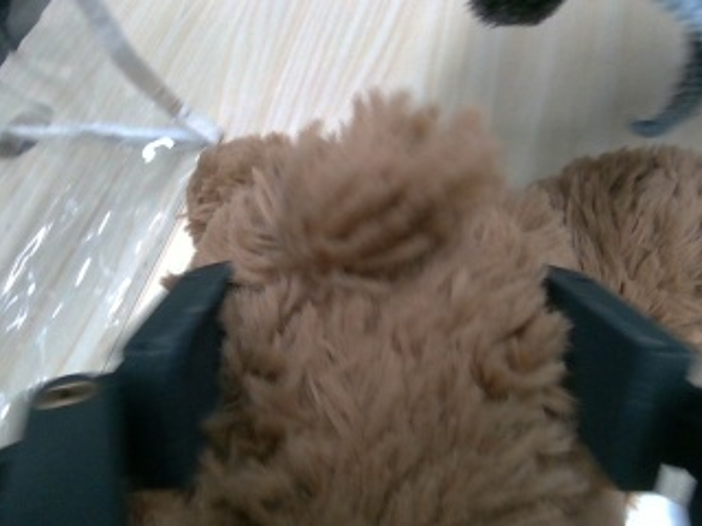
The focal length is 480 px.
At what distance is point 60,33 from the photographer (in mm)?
385

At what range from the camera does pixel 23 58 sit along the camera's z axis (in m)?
0.38

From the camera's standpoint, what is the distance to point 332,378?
0.09 m

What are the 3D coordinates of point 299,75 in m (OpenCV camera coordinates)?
(-0.031, -0.113, 0.286)

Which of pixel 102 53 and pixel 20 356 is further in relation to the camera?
pixel 102 53

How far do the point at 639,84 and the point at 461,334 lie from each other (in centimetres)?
20.0

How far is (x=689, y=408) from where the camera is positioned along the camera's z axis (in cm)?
7.1

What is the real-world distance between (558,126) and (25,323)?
0.963 feet

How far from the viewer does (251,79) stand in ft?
0.97

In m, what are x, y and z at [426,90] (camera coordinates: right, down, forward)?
(0.040, -0.092, 0.255)

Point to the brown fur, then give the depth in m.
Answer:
[378, 362], 0.087 m

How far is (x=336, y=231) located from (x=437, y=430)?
4.2 cm

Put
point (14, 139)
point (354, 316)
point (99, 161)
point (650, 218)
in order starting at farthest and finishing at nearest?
point (14, 139) > point (99, 161) > point (650, 218) > point (354, 316)

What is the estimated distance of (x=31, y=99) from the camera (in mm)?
352

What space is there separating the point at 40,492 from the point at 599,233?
0.17 meters

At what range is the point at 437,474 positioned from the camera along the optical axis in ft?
0.27

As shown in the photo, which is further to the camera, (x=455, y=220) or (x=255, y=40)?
(x=255, y=40)

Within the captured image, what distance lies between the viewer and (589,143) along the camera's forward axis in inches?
8.52
